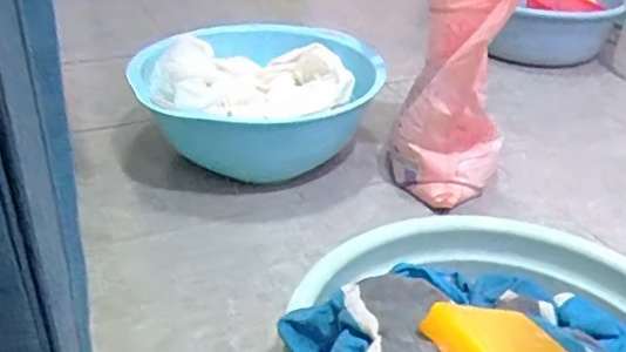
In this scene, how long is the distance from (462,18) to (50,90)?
613 mm

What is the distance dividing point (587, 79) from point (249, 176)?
2.637 feet

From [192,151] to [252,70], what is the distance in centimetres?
21.9

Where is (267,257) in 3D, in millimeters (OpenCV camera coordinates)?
(-53, 95, 771)

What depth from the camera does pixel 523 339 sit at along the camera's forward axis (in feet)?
1.377

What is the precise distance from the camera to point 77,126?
3.724 feet

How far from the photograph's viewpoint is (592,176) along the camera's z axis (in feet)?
3.150

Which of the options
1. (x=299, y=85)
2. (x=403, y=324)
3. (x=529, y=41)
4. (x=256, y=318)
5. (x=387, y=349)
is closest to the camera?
(x=387, y=349)

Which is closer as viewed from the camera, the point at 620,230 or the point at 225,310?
the point at 225,310

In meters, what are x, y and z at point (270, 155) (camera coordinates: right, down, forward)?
(-0.055, -0.027, 0.856)

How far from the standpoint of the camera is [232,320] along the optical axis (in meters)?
0.675

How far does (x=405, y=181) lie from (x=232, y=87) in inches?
11.56

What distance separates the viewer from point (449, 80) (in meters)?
0.776

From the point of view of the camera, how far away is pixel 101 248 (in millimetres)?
775

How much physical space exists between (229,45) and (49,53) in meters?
0.780

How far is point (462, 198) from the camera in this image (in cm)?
86.7

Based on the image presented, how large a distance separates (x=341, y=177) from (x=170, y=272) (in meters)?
0.311

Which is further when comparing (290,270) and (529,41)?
(529,41)

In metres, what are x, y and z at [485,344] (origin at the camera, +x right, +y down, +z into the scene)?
(0.101, 0.099, 0.388)

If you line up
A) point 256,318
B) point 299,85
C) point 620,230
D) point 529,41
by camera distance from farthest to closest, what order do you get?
point 529,41 > point 299,85 > point 620,230 > point 256,318

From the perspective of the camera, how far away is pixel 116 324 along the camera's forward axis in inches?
26.34

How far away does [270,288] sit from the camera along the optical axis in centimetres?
72.2

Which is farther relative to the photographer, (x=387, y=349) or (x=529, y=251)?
(x=529, y=251)
